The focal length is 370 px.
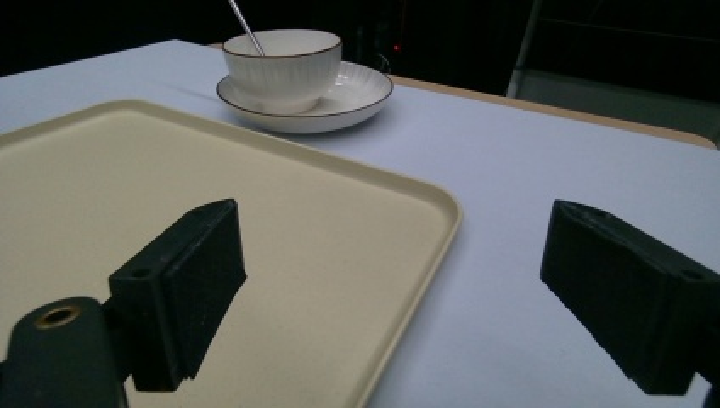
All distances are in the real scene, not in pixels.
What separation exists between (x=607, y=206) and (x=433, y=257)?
0.152 metres

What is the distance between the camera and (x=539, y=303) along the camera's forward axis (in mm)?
198

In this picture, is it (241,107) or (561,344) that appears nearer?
(561,344)

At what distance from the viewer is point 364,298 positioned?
0.195 metres

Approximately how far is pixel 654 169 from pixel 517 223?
0.540 feet

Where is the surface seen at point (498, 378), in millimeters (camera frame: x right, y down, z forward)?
(62, 78, 165)

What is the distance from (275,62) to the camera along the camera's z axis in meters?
0.315

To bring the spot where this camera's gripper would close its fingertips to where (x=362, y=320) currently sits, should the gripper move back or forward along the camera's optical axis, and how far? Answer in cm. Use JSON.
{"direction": "forward", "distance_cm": 7.2}

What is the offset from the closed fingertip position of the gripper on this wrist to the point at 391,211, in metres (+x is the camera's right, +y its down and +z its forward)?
(0.013, -0.001, 0.141)

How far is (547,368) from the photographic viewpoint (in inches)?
6.62

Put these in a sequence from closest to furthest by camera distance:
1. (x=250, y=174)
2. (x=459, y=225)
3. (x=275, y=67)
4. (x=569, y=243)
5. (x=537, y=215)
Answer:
(x=569, y=243) < (x=459, y=225) < (x=537, y=215) < (x=250, y=174) < (x=275, y=67)

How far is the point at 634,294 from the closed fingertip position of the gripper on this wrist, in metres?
0.062

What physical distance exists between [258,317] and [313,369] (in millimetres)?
41

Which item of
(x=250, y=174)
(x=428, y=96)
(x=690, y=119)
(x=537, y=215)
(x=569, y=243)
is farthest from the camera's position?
(x=690, y=119)

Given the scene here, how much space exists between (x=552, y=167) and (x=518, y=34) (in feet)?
4.899

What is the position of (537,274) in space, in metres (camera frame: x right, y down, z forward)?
(0.104, 0.041, 0.215)

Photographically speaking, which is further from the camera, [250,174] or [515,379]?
[250,174]

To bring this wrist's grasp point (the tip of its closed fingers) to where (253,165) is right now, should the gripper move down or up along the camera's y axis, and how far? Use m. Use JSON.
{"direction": "up", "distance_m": 0.037}

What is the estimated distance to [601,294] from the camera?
78 millimetres

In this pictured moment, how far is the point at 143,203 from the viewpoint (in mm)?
259

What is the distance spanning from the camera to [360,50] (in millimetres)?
1935

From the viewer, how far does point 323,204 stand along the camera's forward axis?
10.25 inches

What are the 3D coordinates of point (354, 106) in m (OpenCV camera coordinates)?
(-0.006, -0.105, 0.399)

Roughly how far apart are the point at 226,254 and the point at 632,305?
3.39 inches

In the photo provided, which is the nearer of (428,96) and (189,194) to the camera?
(189,194)

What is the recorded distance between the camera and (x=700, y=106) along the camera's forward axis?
130.0 centimetres

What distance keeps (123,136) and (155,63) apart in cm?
25.4
